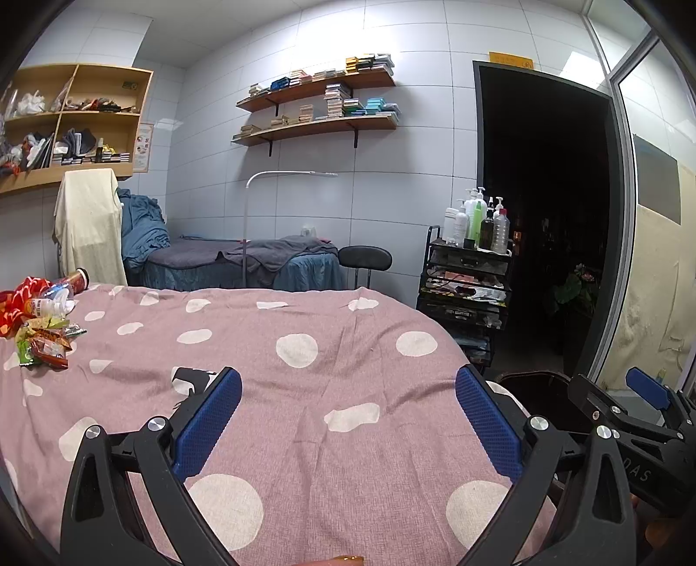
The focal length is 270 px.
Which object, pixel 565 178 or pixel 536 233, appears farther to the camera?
pixel 536 233

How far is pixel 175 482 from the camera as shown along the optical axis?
4.2 cm

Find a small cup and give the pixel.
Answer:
(78, 277)

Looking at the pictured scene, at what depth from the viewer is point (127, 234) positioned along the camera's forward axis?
60.76 inches

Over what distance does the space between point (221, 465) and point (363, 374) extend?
252 millimetres

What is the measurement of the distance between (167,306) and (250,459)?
1.827 feet

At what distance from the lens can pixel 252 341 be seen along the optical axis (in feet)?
1.374

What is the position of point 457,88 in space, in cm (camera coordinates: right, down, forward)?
(64.1, -120.6, 114.4)

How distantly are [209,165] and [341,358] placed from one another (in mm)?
2428

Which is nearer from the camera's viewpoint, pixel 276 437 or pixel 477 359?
pixel 276 437

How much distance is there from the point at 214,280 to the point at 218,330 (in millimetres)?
836

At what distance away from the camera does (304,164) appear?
1662 millimetres

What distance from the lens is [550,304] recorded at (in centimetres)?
179.8

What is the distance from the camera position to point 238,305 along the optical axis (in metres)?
0.561

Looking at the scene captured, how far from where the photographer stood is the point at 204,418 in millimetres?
76

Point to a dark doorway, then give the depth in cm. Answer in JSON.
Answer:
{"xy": [543, 218], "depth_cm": 227.7}

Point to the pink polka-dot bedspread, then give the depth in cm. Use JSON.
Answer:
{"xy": [304, 361], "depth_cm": 40.3}

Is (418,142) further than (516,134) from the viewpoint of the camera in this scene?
No

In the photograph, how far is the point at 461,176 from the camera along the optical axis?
4.256 ft

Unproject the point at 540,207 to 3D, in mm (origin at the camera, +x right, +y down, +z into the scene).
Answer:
(2071, -916, 2254)
